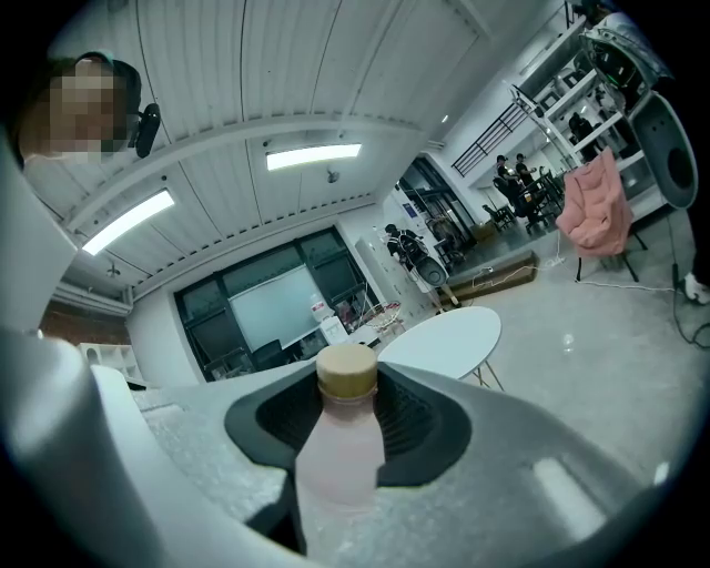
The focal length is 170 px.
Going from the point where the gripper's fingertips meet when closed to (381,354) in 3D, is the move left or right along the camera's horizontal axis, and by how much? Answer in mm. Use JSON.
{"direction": "right", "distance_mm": 138}

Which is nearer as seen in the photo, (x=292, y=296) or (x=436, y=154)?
(x=292, y=296)

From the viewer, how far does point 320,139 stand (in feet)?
5.80

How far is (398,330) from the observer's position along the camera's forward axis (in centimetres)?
283.9

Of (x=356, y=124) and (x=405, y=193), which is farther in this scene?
(x=405, y=193)

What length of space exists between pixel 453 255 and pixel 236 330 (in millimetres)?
5112

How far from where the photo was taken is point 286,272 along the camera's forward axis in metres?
3.16

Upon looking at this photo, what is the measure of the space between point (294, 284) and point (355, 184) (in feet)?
7.72

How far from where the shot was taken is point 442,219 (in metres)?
4.38

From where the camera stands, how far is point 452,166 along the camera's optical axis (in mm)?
5596

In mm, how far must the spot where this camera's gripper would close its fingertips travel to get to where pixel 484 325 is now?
569

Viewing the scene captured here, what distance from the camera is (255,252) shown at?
2.97 m

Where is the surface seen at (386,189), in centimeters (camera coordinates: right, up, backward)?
(77.9, 205.9, -349.8)

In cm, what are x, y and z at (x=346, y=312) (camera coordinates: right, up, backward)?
(-11.2, -64.4, -325.1)

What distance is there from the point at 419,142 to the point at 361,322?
349.4 centimetres

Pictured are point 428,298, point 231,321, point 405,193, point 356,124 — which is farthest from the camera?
point 405,193

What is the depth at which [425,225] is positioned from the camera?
4276 millimetres

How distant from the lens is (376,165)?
286.9 cm

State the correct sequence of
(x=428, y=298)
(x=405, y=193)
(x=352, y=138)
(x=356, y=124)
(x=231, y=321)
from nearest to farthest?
(x=356, y=124), (x=352, y=138), (x=231, y=321), (x=428, y=298), (x=405, y=193)

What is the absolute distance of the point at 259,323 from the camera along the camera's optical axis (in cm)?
272.6

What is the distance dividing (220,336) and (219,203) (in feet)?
7.21

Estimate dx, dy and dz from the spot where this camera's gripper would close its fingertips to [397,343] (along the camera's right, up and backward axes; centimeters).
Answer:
(22.7, -25.6, -66.1)

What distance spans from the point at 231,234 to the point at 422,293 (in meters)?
3.62

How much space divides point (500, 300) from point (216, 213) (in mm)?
4007

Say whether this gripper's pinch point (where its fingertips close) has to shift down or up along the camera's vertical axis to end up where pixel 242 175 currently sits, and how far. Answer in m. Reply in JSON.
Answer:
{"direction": "up", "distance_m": 1.339}

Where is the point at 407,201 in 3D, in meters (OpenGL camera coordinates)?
(1.571, 2.224, -4.376)
